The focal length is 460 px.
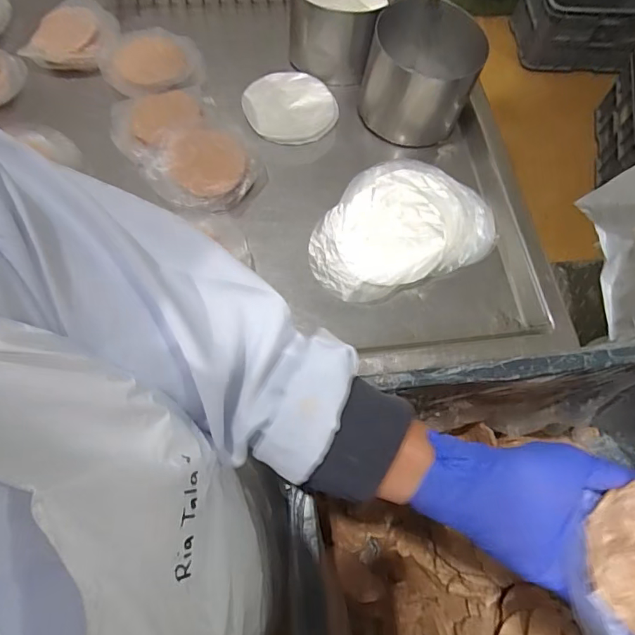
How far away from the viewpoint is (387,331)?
514 mm

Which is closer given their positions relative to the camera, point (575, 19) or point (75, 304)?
point (75, 304)

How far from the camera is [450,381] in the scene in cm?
45.0

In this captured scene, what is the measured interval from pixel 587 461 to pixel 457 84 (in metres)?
0.452

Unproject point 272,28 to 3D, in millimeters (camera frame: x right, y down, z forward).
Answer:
(-71, -460, 737)

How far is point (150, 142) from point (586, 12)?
1.958 m

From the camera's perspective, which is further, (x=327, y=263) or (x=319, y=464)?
(x=327, y=263)

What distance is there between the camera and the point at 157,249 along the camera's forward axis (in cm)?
26.9

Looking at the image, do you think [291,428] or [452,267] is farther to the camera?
[452,267]

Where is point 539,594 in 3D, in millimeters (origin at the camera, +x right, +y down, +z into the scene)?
(228, 284, 477)

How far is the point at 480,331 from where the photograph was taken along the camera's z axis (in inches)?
20.27

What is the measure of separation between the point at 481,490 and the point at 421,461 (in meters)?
0.039

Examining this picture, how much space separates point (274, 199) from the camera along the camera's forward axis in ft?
1.883

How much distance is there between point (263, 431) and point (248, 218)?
1.045 feet

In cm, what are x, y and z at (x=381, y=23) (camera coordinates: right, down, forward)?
(8.1, -37.4, 59.0)

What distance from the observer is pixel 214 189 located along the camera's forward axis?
1.770 feet

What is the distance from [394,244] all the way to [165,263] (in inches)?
12.64

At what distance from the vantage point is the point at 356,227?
1.800 feet

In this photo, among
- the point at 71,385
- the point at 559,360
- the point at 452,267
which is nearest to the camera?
the point at 71,385

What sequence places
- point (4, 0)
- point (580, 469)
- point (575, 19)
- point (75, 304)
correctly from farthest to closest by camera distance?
point (575, 19)
point (4, 0)
point (580, 469)
point (75, 304)

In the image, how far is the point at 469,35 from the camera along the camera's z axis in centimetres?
58.9

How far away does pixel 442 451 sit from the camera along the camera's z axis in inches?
11.68

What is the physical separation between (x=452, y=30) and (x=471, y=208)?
0.773ft
